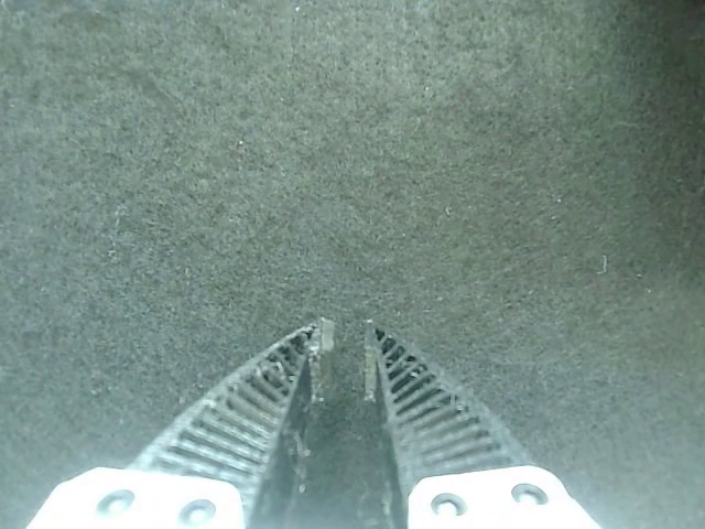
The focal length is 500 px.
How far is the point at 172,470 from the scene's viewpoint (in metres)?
0.08

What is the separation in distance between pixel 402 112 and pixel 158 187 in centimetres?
7.9

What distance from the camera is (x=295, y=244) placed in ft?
0.49

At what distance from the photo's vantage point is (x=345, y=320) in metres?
0.14

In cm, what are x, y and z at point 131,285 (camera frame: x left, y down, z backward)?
(7.1, 0.6, -15.0)

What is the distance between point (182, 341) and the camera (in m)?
0.14

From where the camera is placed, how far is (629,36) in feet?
0.48

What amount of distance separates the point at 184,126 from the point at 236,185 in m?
0.03

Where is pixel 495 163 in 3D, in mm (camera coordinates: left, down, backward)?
(-39, -30, -148)

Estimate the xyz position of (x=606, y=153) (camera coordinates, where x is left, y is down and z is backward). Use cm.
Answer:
(-7.0, -3.2, -14.5)

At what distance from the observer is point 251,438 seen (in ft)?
0.29

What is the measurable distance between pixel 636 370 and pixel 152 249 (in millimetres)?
145

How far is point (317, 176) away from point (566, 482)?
111 mm

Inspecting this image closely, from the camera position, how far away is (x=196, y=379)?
0.14m

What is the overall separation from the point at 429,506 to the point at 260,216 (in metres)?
0.10

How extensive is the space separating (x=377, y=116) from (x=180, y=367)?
0.307 ft

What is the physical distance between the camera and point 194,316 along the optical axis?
148 millimetres

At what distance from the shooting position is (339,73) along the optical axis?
0.15m
